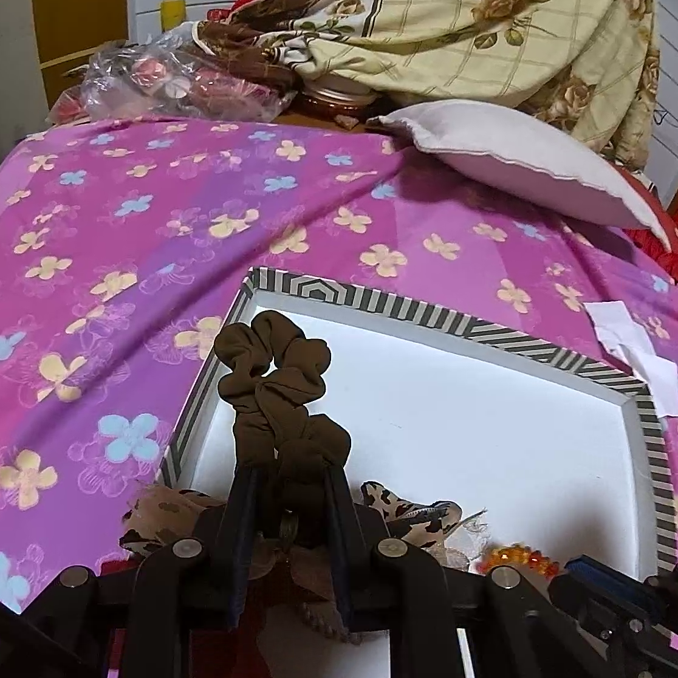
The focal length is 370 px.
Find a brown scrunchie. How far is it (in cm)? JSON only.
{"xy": [273, 421], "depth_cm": 12.6}
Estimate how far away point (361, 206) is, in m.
0.345
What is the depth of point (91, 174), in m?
0.362
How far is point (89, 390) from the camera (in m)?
0.206
